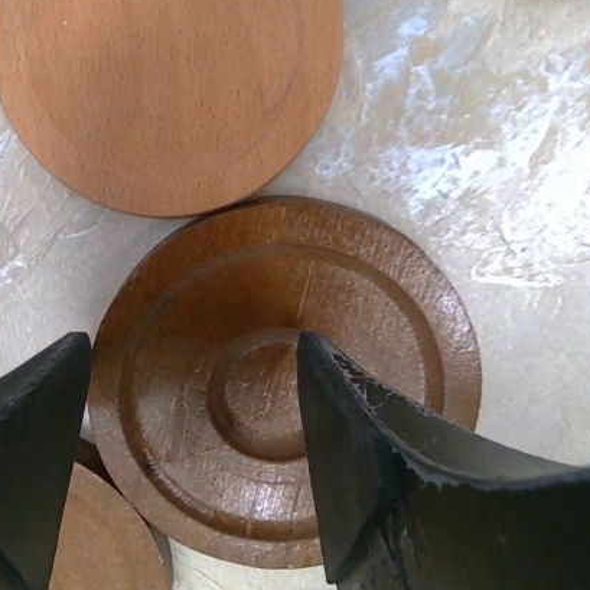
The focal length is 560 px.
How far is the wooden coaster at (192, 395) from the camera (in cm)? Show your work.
Real size ≈ 10.8 cm
Edge pixels: (130, 499), (417, 247)
Apparent size = √((417 - 130)² + (499 - 247)²) = 382 px
Depth = focal length · real size / apparent size = 560 · 10.8 / 382 = 15.8 cm
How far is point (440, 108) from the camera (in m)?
0.149
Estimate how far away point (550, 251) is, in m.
0.156
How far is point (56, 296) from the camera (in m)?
0.161
